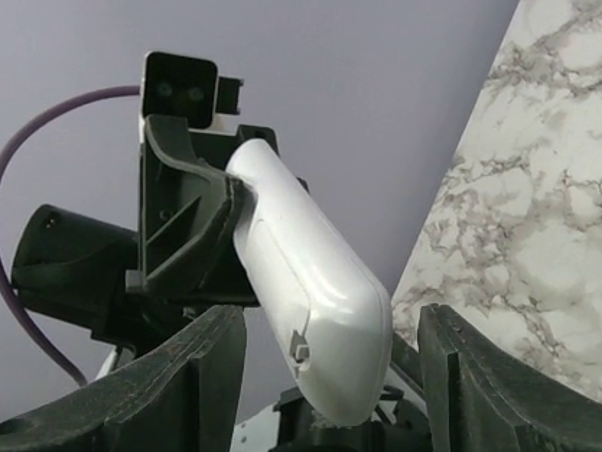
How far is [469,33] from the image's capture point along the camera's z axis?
76.0 cm

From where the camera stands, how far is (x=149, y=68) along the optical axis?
0.331m

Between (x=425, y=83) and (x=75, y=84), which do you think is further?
(x=425, y=83)

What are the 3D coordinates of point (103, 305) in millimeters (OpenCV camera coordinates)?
(-118, 48, 351)

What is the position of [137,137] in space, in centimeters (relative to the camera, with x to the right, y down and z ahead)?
(-19.1, -10.4, 69.3)

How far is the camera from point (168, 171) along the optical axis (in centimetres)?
28.5

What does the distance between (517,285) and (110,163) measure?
0.480m

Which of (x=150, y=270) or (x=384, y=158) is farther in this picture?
(x=384, y=158)

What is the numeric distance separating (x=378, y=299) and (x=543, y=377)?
2.45 inches

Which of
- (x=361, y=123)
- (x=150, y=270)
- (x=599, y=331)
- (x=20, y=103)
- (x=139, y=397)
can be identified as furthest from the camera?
(x=361, y=123)

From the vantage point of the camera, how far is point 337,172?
748 mm

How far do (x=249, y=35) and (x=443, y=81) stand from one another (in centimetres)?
26.4

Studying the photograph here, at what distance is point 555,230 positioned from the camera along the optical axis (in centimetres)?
47.0

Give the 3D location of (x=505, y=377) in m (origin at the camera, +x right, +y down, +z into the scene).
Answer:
(0.033, 0.025, 0.089)

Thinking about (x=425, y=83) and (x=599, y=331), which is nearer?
(x=599, y=331)

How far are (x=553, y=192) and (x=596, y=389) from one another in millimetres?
194

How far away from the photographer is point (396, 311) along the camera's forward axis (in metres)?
0.710

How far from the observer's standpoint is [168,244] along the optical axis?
0.267 meters

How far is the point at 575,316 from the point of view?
40.7cm

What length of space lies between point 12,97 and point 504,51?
58.7 centimetres

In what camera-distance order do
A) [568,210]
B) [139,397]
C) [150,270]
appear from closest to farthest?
[139,397] < [150,270] < [568,210]

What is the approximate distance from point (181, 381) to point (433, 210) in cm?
65.7

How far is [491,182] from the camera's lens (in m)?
0.606
